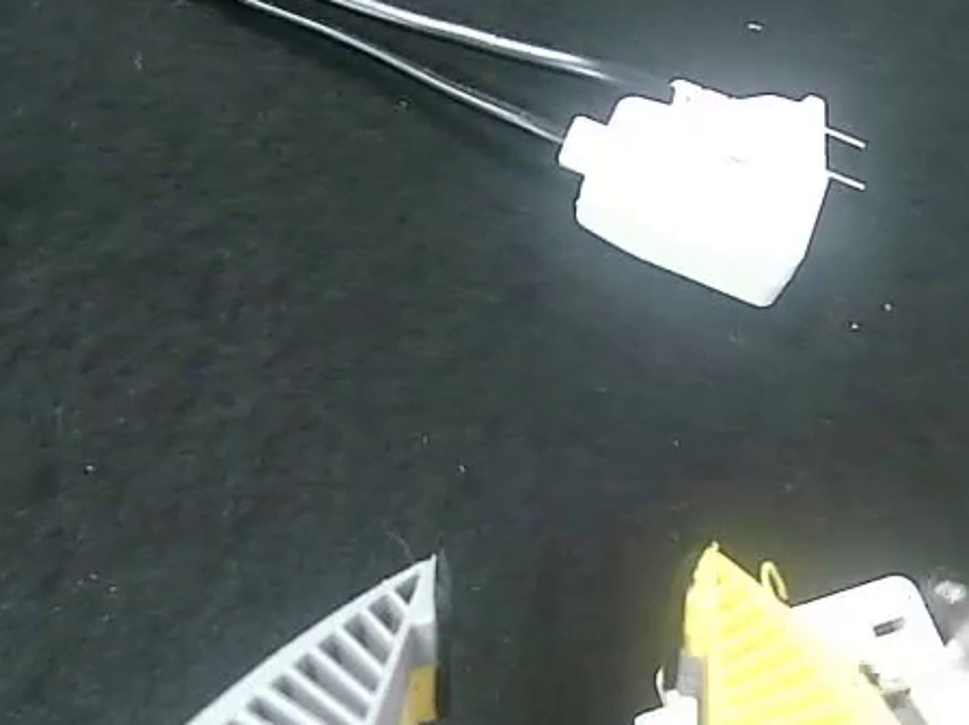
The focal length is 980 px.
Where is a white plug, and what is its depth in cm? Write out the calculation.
Pixel: (706, 184)
Opposite edges: (580, 117), (818, 214)
Span in pixels = sqrt((818 - 580)^2 + (214 - 117)^2) = 257 px
Physical span ≈ 5.5 cm
Distance from the camera = focal length * physical span / span in pixels = 980 * 5.5 / 257 = 21.0 cm
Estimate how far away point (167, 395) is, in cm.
18.6
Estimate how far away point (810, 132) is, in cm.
21.3
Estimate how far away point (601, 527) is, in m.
0.189
